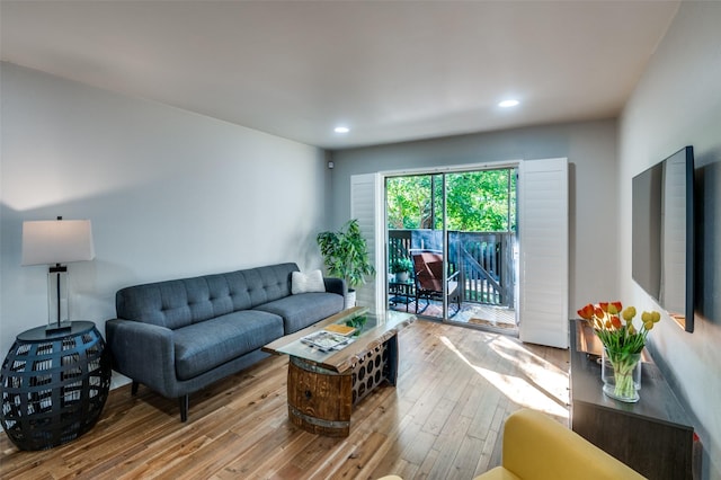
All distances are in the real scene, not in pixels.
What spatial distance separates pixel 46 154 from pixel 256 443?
2483mm

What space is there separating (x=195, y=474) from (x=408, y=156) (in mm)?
3968

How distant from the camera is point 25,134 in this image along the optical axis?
2.31m

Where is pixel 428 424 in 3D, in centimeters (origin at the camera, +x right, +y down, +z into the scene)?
(46, 125, 230)

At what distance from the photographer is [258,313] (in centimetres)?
319

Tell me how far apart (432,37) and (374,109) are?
1.30 metres

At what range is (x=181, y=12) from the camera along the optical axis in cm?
172

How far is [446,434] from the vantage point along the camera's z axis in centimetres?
219

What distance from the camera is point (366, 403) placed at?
256 centimetres

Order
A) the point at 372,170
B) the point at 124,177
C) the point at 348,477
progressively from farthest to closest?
the point at 372,170
the point at 124,177
the point at 348,477

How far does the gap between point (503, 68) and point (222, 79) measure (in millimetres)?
2023

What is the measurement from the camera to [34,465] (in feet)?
6.34

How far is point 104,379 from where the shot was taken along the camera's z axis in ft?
7.47

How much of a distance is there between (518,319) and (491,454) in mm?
2306

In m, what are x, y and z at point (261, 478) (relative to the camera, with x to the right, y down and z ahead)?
(-0.54, 1.29, 1.84)

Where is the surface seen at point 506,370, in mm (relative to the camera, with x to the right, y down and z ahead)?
(1348, 1202, 3127)

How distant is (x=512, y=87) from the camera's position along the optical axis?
268cm

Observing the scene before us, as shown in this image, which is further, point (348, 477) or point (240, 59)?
point (240, 59)

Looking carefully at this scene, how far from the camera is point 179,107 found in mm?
3164

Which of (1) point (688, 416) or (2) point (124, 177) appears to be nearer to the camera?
(1) point (688, 416)

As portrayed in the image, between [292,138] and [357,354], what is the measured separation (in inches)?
123

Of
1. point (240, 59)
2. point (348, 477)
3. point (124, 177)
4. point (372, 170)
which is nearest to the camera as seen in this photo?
point (348, 477)
